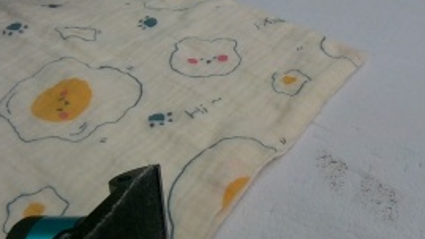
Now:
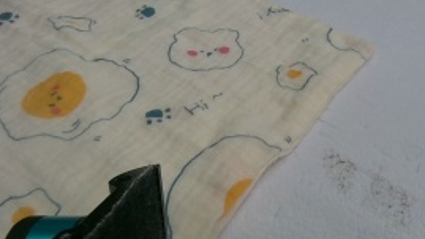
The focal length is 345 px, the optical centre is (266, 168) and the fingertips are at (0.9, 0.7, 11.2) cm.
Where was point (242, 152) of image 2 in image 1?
[239, 153]
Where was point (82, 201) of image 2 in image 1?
[90, 198]
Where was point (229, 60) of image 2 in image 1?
[228, 68]
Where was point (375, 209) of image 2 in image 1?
[364, 205]
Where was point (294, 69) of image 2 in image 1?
[289, 75]
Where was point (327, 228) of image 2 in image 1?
[320, 223]
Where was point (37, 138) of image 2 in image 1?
[46, 140]
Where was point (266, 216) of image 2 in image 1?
[262, 211]
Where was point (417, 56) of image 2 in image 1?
[407, 63]
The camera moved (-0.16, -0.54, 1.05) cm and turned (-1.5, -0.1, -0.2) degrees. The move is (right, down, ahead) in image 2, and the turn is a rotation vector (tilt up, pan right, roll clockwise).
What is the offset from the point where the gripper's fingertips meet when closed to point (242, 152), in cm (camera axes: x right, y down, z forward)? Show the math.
Match in image 1: (239, 153)
Lens distortion: small
With the camera's turn undone = (239, 153) rotated by (1.5, 0.1, 0.2) degrees = (240, 144)
Shift in y = 144 - 152 = -8 px, too small to triangulate
Estimated depth ≈ 18.0 cm
Right of the camera = (x - centre x) * depth / focal length = (242 - 266) * 18.0 / 345 = -1.3 cm
Down from the camera = (y - centre y) * depth / focal length = (152 - 168) * 18.0 / 345 = -0.8 cm
From the fingertips = (right, down, depth) - fingertips = (-1.3, -0.8, 18.0) - (0.9, 0.7, 11.2) = (-2.2, -1.5, 6.8) cm
If I closed now, would that point be between the fingertips? no
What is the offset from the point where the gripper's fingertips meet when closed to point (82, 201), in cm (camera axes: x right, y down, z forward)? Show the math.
Match in image 1: (90, 198)
Lens distortion: small
With the camera's turn undone = (90, 198) rotated by (1.5, 0.1, 0.2) degrees = (91, 188)
Shift in y = 188 - 201 = -13 px
Pixels from centre = 188 - 168 = 20 px
Depth = (focal length * move down - pixels from centre * move ahead) / shift = (345 * (-0.54) - 20 * 1.05) / (-13) = (-186.3 - 21) / (-13) = -207.3 / (-13) = 15.9 cm
Right of the camera = (x - centre x) * depth / focal length = (82 - 266) * 15.9 / 345 = -8.5 cm
Down from the camera = (y - centre y) * depth / focal length = (201 - 168) * 15.9 / 345 = 1.5 cm
From the fingertips = (right, down, depth) - fingertips = (-8.5, 1.5, 15.9) - (0.9, 0.7, 11.2) = (-9.4, 0.8, 4.7) cm
If I closed now, would that point be between the fingertips? no
